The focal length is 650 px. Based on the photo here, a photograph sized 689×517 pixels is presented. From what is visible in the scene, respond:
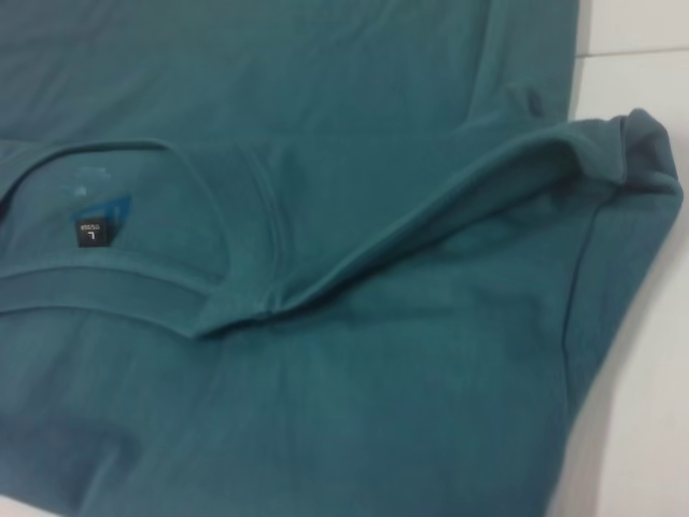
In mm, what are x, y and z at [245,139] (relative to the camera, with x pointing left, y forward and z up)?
(53, 331, 61)

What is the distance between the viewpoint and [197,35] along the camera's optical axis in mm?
391

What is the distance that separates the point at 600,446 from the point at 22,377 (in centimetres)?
23.0

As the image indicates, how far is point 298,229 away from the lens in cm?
29.0

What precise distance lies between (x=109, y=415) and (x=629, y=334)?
7.82 inches

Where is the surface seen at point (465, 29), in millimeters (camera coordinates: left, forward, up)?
(-58, 334, 117)

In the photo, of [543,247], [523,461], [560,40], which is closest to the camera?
[523,461]

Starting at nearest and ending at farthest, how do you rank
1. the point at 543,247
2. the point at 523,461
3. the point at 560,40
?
1. the point at 523,461
2. the point at 543,247
3. the point at 560,40

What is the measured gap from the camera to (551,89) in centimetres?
29.8

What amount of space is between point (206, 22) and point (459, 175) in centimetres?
21.3

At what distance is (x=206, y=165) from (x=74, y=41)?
0.167m

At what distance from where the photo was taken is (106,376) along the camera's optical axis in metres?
0.271

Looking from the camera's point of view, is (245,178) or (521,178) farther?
(245,178)

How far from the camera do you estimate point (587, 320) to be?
0.762ft

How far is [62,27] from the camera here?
434 mm

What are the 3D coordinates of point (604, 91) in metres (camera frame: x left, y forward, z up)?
(-0.112, 0.291, 0.075)

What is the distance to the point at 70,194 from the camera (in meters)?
0.341

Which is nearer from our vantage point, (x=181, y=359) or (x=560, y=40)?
(x=181, y=359)

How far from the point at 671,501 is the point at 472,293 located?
93 mm

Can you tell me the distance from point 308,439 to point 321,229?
94 millimetres

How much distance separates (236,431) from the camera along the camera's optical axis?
0.243 m

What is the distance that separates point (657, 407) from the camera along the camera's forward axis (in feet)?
0.697

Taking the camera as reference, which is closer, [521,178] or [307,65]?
[521,178]
